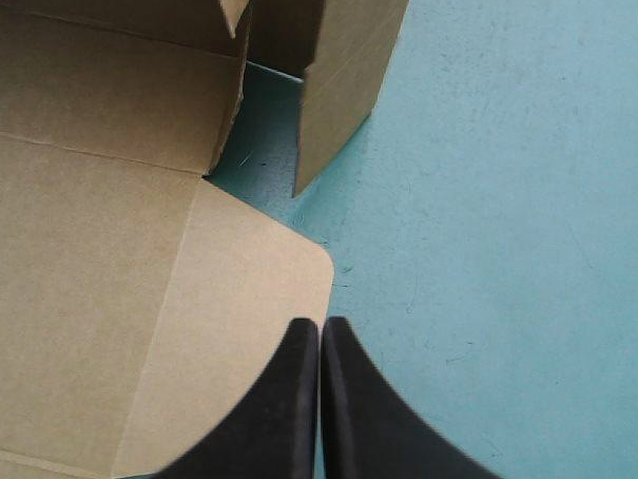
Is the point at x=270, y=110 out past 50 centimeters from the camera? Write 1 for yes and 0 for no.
0
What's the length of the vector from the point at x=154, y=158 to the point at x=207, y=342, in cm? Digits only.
12.4
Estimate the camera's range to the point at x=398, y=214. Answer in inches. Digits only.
13.9
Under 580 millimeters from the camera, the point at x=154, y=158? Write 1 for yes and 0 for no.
1
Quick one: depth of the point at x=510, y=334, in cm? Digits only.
33.8
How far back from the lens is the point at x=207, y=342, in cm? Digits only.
31.1
